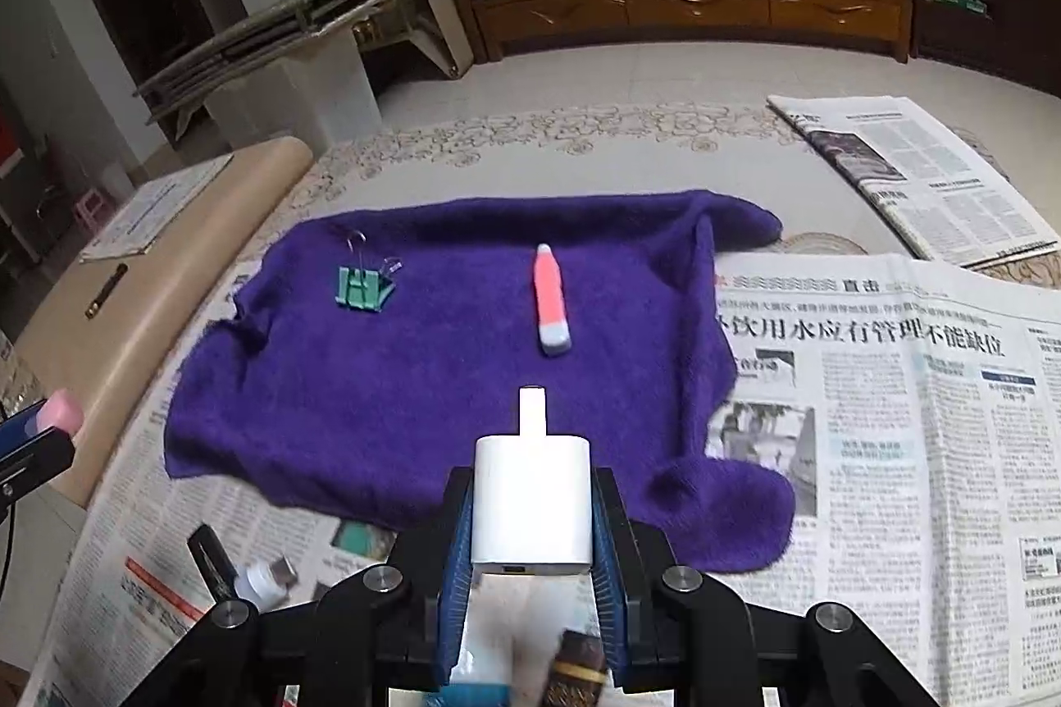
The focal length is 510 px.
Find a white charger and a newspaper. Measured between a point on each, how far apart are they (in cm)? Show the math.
White charger: at (532, 518), depth ≈ 9.8 cm
Newspaper: at (933, 189), depth ≈ 30.0 cm
Gap in the image plane ≈ 37.0 cm
Depth gap = 30.0 - 9.8 = 20.2 cm
Straight-line distance = sqrt(gap in the image plane^2 + depth gap^2) = sqrt(37.0^2 + 20.2^2) = 42.2 cm
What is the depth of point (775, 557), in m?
0.19
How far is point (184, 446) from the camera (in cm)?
27.9
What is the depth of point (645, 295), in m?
0.29
